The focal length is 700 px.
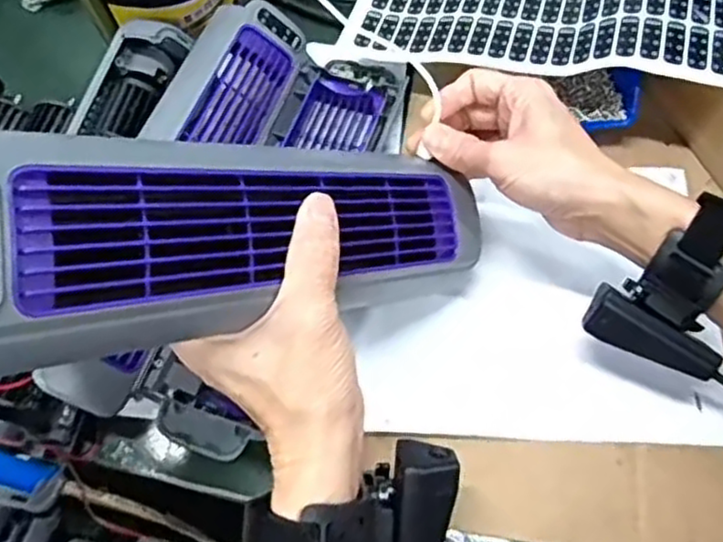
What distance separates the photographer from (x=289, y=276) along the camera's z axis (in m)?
0.311

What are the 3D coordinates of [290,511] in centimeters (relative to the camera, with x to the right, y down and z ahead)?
(-2.9, 9.9, 32.2)

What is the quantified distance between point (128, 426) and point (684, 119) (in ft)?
1.362

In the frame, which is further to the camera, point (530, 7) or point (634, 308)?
point (530, 7)

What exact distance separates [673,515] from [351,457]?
194 millimetres

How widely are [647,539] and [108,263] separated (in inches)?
12.52

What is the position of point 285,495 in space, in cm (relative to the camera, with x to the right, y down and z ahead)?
(-3.2, 9.4, 32.7)

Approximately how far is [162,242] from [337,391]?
0.102m

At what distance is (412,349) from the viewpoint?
447 mm

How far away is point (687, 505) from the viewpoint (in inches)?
16.08

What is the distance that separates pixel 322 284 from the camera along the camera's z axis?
31.2 centimetres

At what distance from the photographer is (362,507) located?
0.329m

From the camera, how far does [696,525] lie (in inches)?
15.93

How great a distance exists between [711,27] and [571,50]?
0.091 metres

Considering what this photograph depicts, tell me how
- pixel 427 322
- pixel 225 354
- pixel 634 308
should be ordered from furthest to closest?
pixel 427 322
pixel 634 308
pixel 225 354

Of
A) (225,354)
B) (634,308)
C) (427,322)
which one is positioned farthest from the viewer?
(427,322)

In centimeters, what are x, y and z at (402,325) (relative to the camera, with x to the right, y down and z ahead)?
(2.6, 3.1, 45.1)

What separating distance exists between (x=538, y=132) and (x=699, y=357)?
147mm

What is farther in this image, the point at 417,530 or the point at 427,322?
the point at 427,322

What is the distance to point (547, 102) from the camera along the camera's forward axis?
15.15 inches

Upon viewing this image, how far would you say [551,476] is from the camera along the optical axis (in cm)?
41.9

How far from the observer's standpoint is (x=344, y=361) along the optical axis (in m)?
0.320

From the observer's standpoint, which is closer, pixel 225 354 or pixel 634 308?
pixel 225 354
